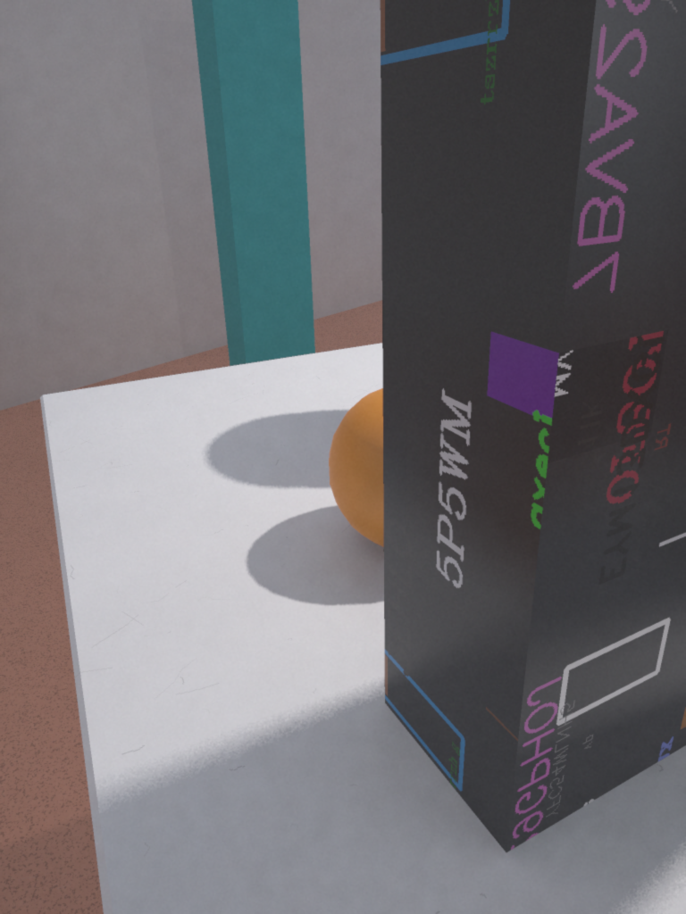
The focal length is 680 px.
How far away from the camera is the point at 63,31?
9.671ft

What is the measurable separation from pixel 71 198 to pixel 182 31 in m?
1.035

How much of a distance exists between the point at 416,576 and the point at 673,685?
0.066 meters

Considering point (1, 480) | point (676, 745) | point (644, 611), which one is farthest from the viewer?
point (1, 480)

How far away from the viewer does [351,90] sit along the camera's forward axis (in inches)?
169.94

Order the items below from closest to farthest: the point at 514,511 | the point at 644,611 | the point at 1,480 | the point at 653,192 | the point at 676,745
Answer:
the point at 653,192, the point at 514,511, the point at 644,611, the point at 676,745, the point at 1,480

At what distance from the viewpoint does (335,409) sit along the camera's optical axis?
1.342 feet

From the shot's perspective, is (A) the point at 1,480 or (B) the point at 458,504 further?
(A) the point at 1,480

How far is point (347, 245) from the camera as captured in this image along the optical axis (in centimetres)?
465.8

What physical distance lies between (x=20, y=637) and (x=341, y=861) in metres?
1.749

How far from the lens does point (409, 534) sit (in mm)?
158

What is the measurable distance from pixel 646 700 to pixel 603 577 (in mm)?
47

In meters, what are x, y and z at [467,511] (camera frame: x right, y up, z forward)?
(0.025, -0.011, 0.135)

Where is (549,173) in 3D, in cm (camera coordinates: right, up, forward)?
(2.9, 4.0, 9.7)

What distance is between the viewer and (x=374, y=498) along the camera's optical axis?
0.235m

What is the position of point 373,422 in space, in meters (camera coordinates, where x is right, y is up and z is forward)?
(0.011, 0.012, 0.238)

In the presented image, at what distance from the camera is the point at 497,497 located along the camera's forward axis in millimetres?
125

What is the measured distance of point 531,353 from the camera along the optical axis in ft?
0.356

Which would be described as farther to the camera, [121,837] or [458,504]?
[121,837]

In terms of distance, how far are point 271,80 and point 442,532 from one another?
2334 millimetres

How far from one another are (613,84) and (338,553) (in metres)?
0.199

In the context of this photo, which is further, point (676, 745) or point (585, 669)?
point (676, 745)

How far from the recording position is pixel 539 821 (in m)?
0.153
